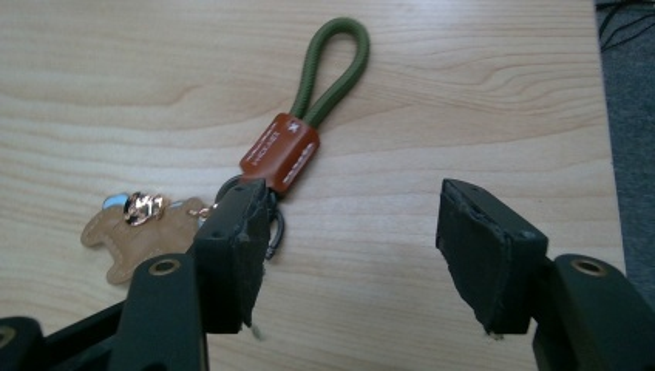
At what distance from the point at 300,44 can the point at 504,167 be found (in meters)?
0.118

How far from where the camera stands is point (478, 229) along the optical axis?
0.251 ft

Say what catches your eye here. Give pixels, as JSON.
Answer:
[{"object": "green cord keychain", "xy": [328, 73]}]

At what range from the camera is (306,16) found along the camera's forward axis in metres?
0.185

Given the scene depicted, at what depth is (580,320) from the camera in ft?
0.177

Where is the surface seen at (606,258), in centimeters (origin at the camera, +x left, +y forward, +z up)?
(-11.0, 13.1, -2.9)

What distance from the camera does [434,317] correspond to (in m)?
0.129

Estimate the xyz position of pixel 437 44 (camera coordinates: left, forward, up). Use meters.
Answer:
(-0.057, 0.171, 0.072)

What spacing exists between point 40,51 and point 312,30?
15.7 cm

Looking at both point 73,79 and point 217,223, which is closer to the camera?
point 217,223

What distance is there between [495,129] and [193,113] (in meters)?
0.146

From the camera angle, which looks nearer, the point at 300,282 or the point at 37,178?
the point at 300,282

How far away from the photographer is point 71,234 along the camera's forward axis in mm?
153

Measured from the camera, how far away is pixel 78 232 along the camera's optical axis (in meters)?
0.153

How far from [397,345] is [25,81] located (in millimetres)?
235

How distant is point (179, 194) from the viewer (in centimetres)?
15.5

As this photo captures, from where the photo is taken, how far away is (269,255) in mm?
141

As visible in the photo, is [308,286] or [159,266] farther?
[308,286]
